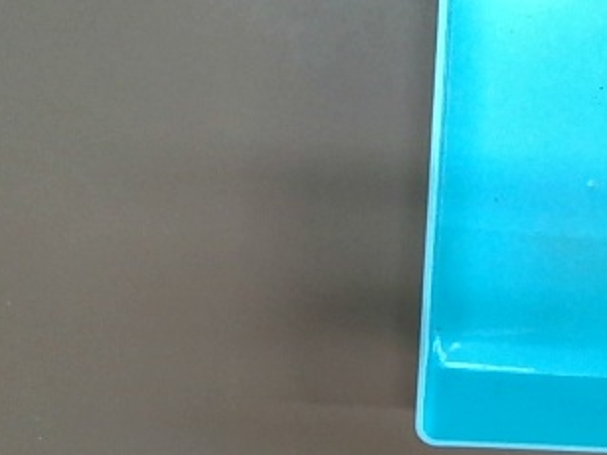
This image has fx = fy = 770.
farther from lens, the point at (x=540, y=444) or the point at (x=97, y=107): the point at (x=97, y=107)
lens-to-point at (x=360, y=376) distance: 23.6 inches
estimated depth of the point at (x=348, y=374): 23.6 inches
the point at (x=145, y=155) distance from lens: 22.9 inches
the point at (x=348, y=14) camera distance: 21.1 inches
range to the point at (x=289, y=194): 22.6 inches
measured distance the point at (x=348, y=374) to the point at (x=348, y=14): 10.7 inches
